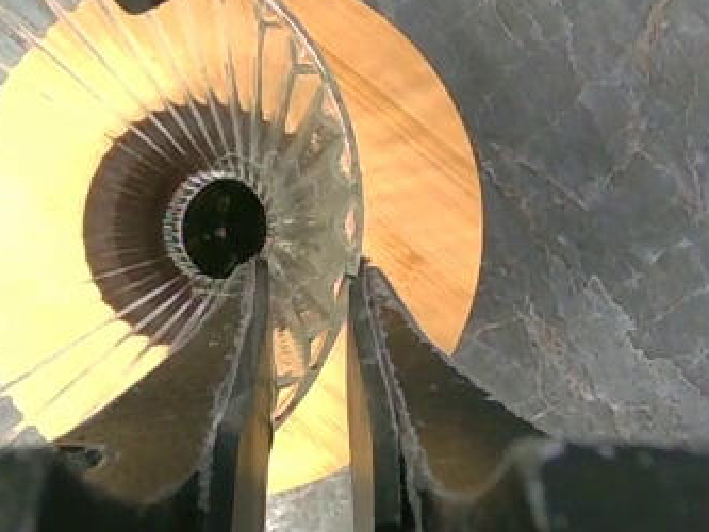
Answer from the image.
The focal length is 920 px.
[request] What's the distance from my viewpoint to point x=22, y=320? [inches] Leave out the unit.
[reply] 7.9
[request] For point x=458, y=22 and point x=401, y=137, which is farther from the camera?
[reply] point x=458, y=22
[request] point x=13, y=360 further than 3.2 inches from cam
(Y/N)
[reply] Y.
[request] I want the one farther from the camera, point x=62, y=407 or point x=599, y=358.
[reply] point x=599, y=358
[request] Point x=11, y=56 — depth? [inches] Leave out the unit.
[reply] 7.6
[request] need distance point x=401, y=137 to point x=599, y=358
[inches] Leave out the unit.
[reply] 4.8
